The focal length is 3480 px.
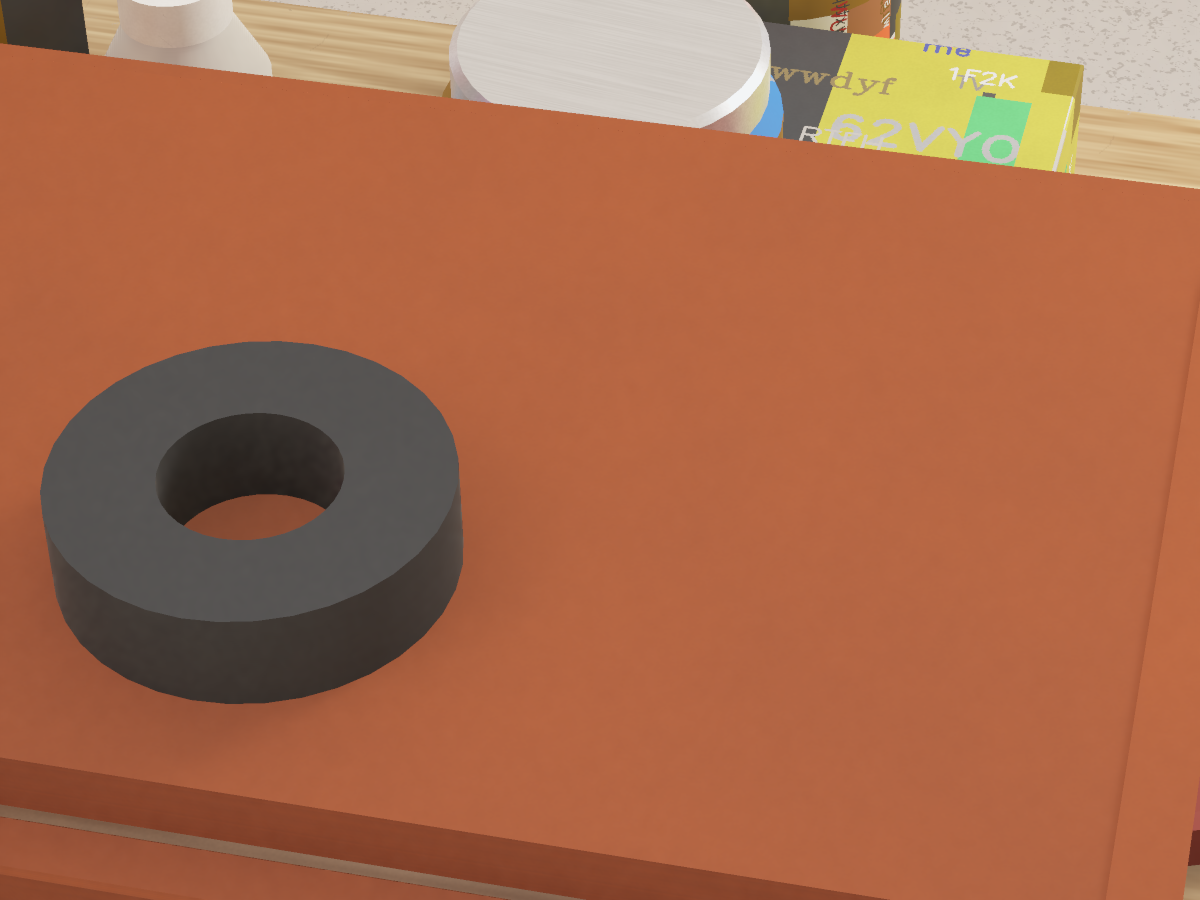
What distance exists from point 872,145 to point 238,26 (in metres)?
0.171

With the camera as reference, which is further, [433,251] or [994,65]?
[994,65]

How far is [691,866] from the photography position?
546 mm

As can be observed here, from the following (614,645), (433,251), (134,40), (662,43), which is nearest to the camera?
(614,645)

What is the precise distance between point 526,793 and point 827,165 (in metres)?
0.174

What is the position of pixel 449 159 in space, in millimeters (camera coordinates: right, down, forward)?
(-30, -57, 684)

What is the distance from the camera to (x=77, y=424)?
1.963ft

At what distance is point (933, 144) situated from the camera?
0.909 meters

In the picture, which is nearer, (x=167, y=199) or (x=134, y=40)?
(x=167, y=199)

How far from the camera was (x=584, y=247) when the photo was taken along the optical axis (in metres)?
0.663

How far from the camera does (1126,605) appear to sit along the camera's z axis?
588 millimetres

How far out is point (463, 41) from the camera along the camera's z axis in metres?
0.826

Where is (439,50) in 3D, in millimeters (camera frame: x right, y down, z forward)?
(-49, -123, 1069)

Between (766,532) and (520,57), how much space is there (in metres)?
0.247

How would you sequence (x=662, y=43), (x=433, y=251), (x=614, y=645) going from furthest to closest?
(x=662, y=43), (x=433, y=251), (x=614, y=645)

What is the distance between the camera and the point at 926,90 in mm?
927

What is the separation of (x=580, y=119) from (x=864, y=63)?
0.843 feet

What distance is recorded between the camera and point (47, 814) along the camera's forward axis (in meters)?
0.684

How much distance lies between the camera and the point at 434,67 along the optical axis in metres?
1.062

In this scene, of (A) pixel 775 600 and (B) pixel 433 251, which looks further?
(B) pixel 433 251

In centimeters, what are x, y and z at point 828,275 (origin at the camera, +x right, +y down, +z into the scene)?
(4.3, -3.3, 65.5)

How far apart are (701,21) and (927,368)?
8.56 inches

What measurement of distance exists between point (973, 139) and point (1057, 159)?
23 millimetres
